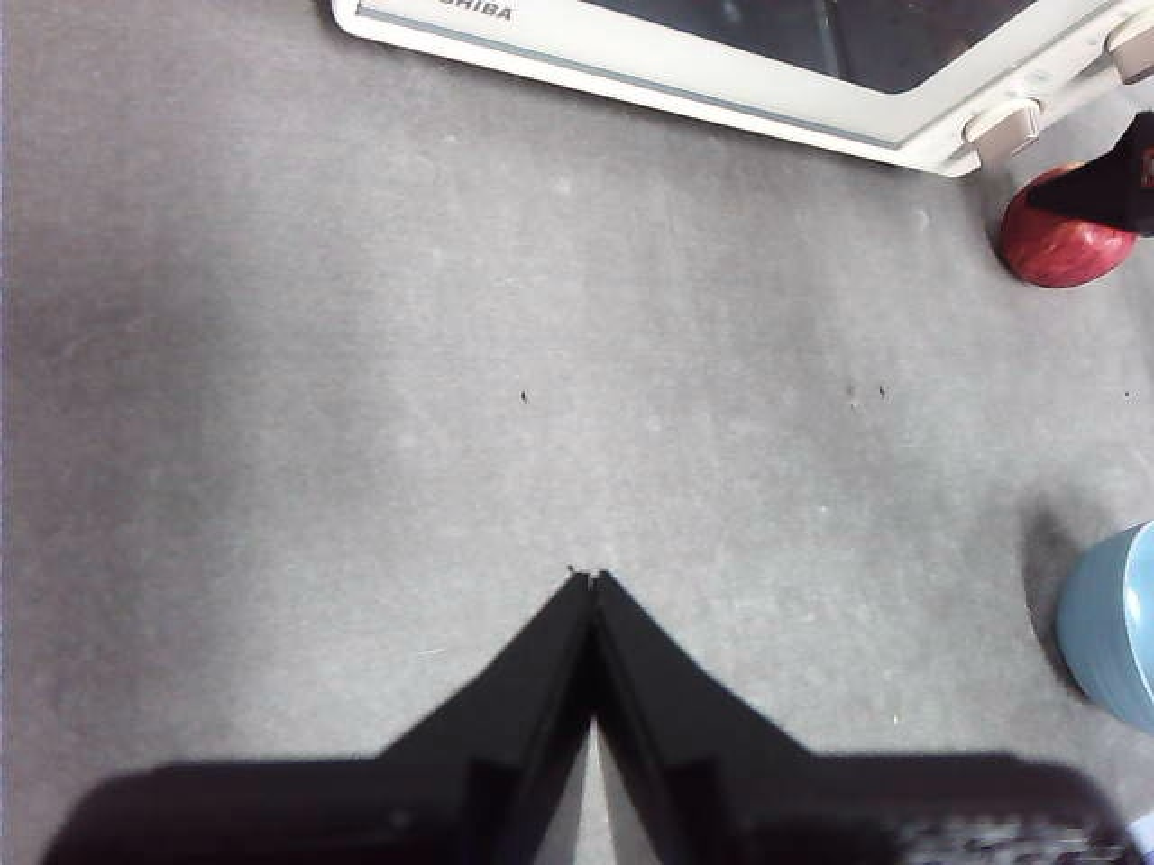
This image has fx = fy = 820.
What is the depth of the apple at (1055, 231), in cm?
50.9
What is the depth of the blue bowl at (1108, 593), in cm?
44.0
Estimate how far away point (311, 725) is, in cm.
26.9
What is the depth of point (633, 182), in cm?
40.1
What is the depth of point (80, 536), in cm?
25.1
